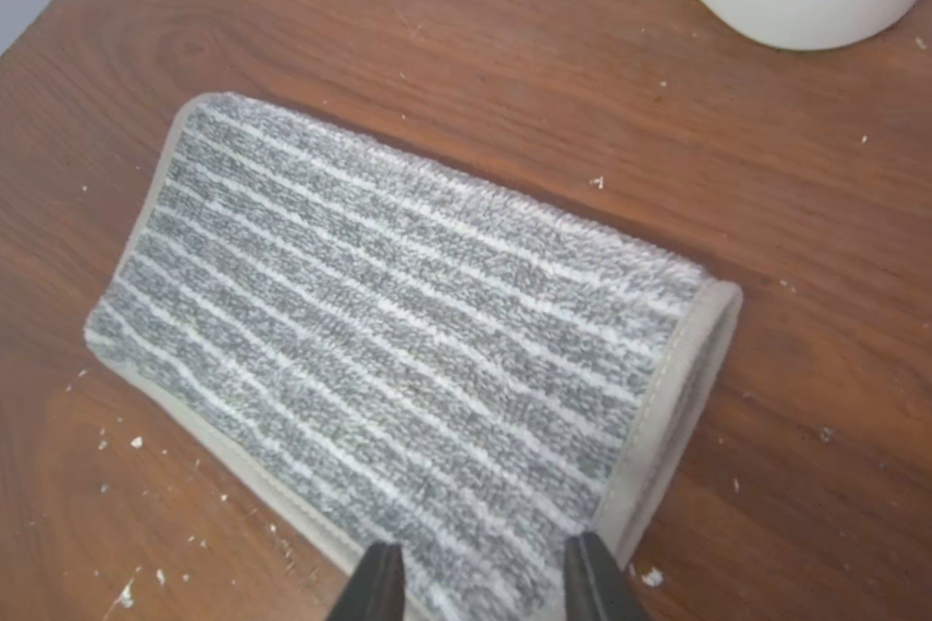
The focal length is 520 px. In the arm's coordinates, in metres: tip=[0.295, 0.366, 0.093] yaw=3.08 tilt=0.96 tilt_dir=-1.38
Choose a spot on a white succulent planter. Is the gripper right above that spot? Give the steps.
White succulent planter: at (794, 4)
Spot straight below the gripper: (535, 558)
Gap right in the image ≈ 0.101 m
Gap up in the image ≈ 0.158 m
Image right, in the arm's axes = (cos(yaw), sin(yaw)) = (cos(3.08), sin(3.08)) = (-0.998, 0.062)
Image up, in the arm's axes = (-sin(yaw), cos(yaw)) = (-0.062, -0.998)
Move = gap right × image right + gap up × image up = 0.101 × (-0.998, 0.062) + 0.158 × (-0.062, -0.998) = (-0.111, -0.151) m
New position = tip + move = (0.295, 0.366) + (-0.111, -0.151) = (0.184, 0.215) m
Distance to move = √((-0.111)² + (-0.151)²) = 0.187 m
Lined up (within 0.02 m)? 0.187 ≥ 0.02, so no
